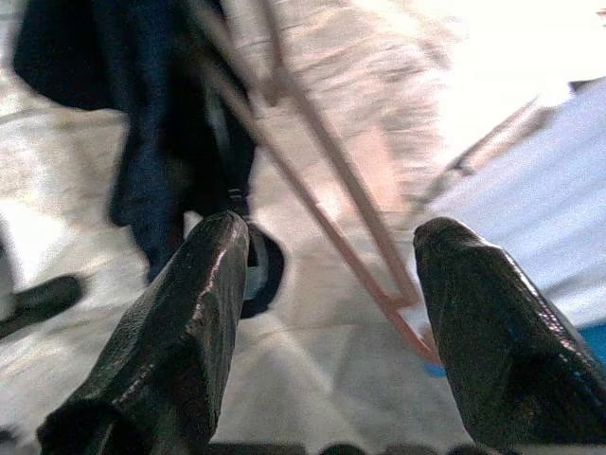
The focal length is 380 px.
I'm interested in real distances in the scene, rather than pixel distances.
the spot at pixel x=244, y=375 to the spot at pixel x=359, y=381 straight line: 25.3 centimeters.
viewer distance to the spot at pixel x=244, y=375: 79.3 centimeters.
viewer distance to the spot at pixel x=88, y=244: 83.4 centimeters.
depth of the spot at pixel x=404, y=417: 83.8 centimeters.
